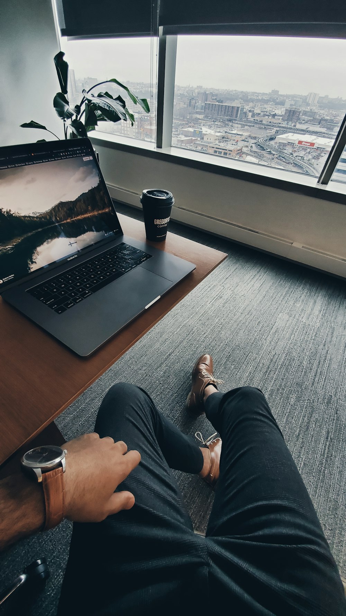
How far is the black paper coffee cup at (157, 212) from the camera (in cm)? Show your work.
Opposite edges: (157, 189), (157, 242)
Physical span: about 16.9 cm
Span in pixels = 242 - 189 = 53 px
Focal length: about 270 px
Distance = focal length * physical span / span in pixels = 270 * 16.9 / 53 = 86.1 cm
